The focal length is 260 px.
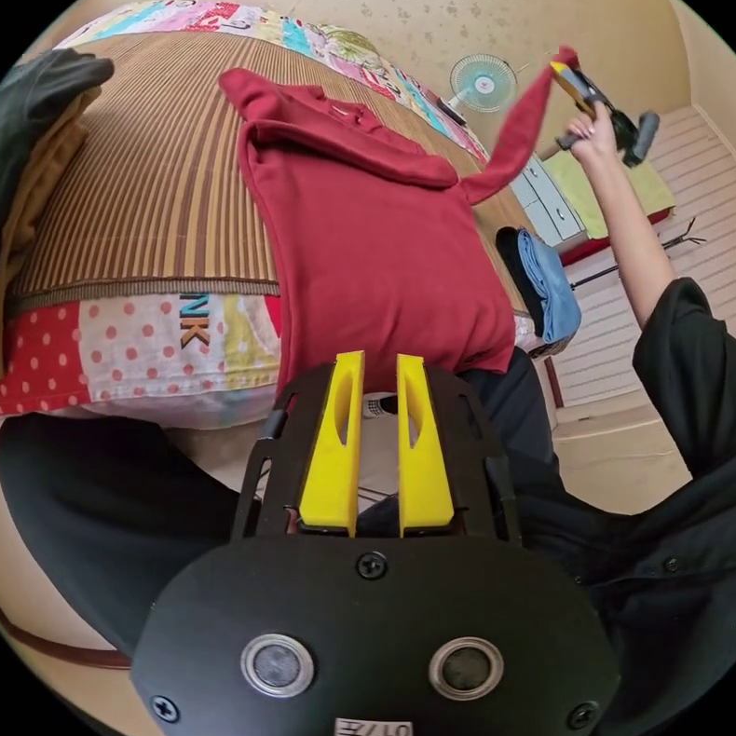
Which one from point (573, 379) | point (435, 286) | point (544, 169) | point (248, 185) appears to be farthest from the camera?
point (573, 379)

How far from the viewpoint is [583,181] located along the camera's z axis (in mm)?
1391

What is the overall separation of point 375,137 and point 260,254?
453mm

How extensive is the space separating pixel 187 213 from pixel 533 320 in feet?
2.605

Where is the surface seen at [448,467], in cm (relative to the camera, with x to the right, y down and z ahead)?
(2.4, 3.0, 7.3)

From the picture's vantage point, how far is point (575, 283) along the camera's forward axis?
1915 millimetres

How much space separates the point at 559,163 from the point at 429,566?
288.6cm

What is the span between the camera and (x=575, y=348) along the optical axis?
2124mm

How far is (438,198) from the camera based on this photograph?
0.467m

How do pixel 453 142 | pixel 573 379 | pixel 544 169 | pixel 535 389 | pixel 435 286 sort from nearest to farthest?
pixel 435 286
pixel 535 389
pixel 453 142
pixel 544 169
pixel 573 379

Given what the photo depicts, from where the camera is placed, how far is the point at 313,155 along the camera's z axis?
29.5cm

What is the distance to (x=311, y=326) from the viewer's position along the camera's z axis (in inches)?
9.25

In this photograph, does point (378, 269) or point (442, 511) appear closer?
point (442, 511)

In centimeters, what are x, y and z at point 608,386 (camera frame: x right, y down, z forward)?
(234.4, 19.5, 189.2)

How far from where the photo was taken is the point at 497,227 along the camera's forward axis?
0.720 metres

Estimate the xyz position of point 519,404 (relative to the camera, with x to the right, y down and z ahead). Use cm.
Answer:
(29.8, 7.4, 46.3)

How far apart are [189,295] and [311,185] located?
0.208 metres

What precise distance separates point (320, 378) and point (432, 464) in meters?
0.056

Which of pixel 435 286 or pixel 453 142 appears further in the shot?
pixel 453 142

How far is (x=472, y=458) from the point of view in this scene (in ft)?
0.245

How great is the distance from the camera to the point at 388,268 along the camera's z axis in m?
0.312

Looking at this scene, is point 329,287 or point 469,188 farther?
point 469,188

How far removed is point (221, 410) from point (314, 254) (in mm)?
182
